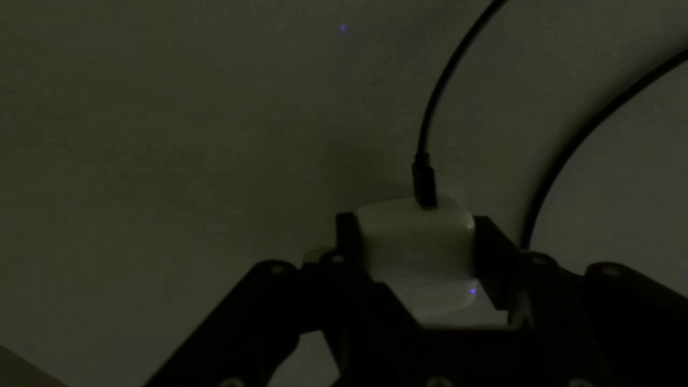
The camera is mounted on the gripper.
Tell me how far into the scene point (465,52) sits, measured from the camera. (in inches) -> Its depth is about 6.2 in.
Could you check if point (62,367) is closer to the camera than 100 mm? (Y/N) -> N.
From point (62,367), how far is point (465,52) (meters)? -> Approximately 0.294 m.
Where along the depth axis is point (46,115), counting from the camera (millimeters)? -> 188 mm.
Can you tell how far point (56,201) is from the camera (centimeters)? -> Somewhere near 20.4 cm.
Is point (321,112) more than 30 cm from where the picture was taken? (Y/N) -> N.
